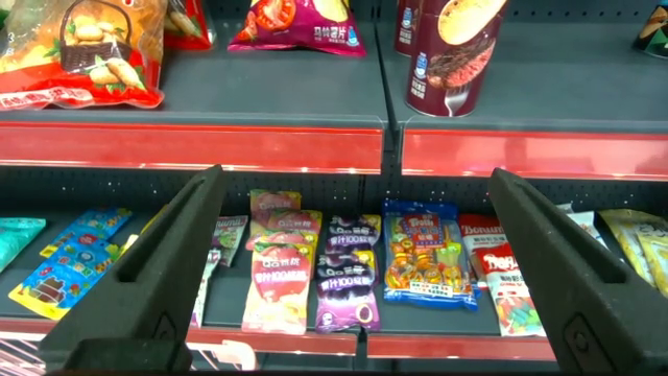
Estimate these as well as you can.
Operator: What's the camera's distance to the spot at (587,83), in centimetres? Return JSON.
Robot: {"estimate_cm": 35.5}
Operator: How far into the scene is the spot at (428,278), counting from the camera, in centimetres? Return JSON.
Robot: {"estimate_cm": 61.3}
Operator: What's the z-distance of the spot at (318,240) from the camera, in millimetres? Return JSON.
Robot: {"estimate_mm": 703}
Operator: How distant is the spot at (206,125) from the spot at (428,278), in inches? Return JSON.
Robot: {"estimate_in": 18.7}
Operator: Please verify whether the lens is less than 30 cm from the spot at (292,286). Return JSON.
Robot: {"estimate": false}
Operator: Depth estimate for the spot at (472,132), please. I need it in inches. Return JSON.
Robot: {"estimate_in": 11.3}
